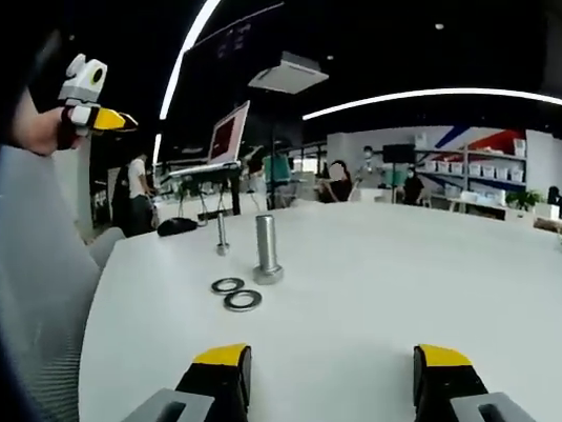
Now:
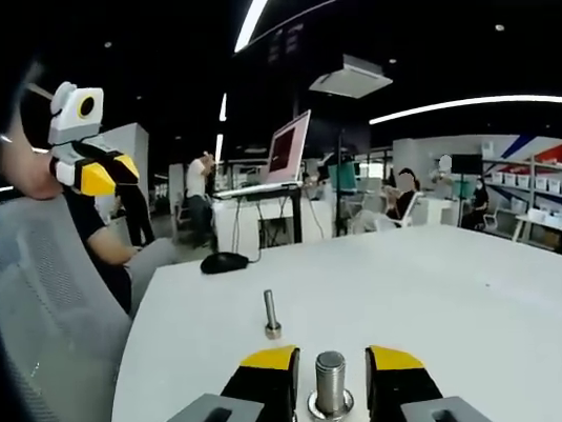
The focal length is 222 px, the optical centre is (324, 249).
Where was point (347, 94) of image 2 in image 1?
[283, 90]
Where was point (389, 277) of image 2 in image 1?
[315, 224]
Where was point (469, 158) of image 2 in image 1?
[402, 148]
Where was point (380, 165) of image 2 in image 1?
[314, 160]
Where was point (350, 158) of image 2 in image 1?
[284, 152]
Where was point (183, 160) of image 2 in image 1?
[121, 164]
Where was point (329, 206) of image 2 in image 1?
[264, 198]
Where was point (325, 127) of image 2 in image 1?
[259, 124]
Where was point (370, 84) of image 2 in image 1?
[307, 80]
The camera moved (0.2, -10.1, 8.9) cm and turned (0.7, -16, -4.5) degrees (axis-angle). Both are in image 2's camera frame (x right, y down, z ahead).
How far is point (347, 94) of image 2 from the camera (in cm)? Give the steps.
Same point in image 1: (283, 90)
Lens distortion: too large to triangulate
Estimated depth ≈ 297.9 cm
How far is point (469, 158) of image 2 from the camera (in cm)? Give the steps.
Same point in image 1: (402, 148)
Lens distortion: too large to triangulate
Estimated depth ≈ 283.1 cm
